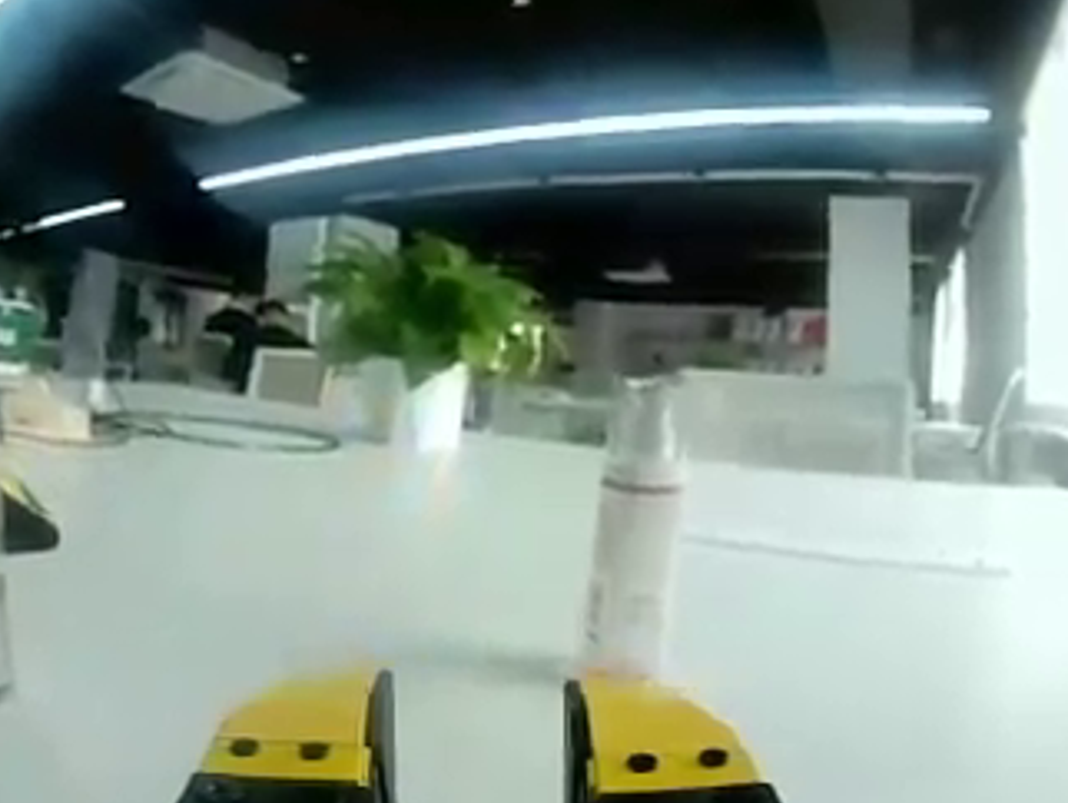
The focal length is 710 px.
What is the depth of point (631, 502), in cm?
26.5
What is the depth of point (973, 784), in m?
0.155
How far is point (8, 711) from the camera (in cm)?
15.9
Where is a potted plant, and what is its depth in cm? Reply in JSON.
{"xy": [419, 313], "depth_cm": 97.0}
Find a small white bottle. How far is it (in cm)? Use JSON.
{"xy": [648, 472], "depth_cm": 26.5}
